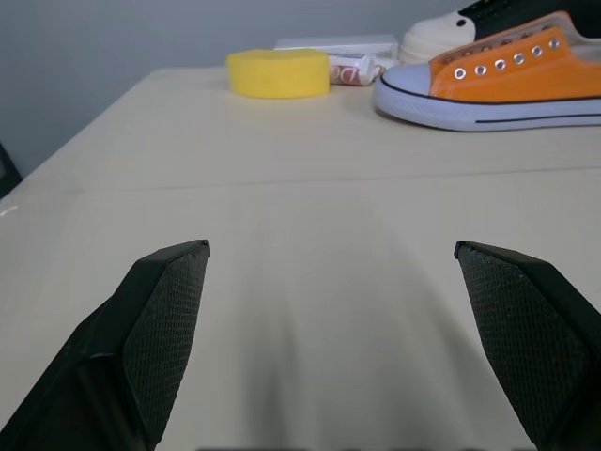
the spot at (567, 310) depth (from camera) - 2.5 inches
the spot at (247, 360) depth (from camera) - 6.2 inches
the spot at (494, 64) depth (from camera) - 13.4 inches
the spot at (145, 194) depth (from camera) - 11.1 inches
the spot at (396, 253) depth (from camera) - 8.3 inches
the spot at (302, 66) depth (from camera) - 17.5 inches
